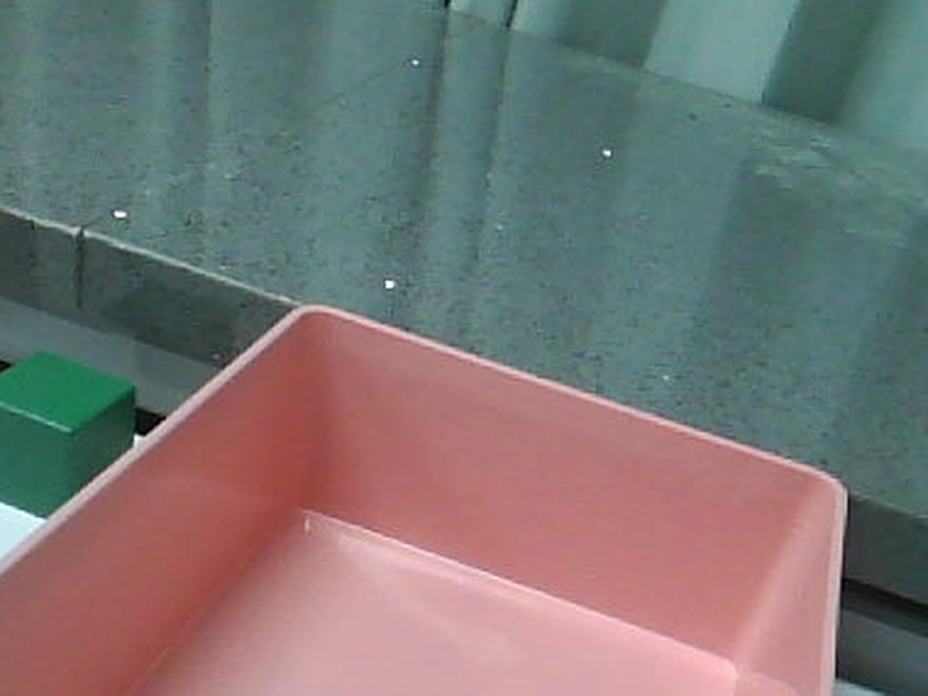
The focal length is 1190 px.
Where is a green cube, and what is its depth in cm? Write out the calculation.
Location: (50, 421)
Opposite edges: (17, 507), (70, 363)
Apparent size = √((70 − 17)² + (507 − 363)²) = 153 px
Actual size ≈ 6.6 cm
Depth = focal length × actual size / apparent size = 1190 × 6.6 / 153 = 51.3 cm
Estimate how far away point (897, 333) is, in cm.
65.3
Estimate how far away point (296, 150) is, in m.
0.680
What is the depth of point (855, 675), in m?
0.535
